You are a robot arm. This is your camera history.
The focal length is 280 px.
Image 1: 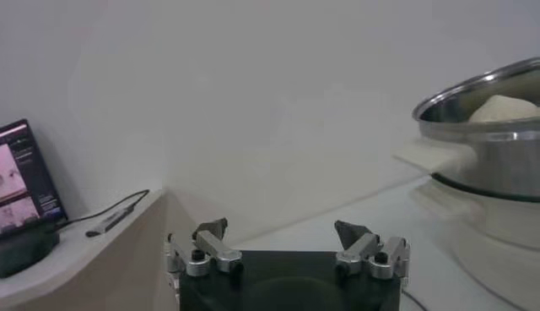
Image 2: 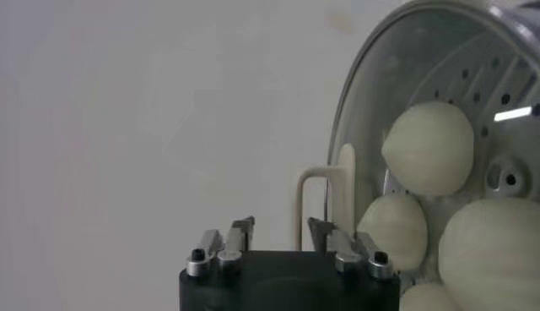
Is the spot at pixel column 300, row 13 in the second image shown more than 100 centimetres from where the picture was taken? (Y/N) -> N.
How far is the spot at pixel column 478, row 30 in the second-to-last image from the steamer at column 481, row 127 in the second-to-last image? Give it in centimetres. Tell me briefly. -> roughly 47 centimetres
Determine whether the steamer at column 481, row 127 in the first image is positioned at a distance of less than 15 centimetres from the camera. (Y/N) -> N.
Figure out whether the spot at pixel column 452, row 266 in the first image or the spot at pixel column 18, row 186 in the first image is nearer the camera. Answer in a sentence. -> It's the spot at pixel column 452, row 266 in the first image.
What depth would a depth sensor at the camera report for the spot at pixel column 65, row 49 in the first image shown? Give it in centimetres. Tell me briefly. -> Its depth is about 59 centimetres.
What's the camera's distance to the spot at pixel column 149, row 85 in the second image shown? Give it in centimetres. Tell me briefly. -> That's 53 centimetres.
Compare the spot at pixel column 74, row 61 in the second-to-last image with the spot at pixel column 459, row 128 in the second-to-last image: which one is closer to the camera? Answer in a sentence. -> Pretty sure it's the spot at pixel column 459, row 128 in the second-to-last image.
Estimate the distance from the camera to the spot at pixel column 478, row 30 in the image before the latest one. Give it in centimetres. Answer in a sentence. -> The camera is 57 centimetres from the spot at pixel column 478, row 30 in the image before the latest one.
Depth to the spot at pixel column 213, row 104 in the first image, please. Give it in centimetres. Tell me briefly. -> Approximately 62 centimetres.
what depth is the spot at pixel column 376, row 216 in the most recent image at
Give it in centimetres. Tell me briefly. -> Close to 25 centimetres.
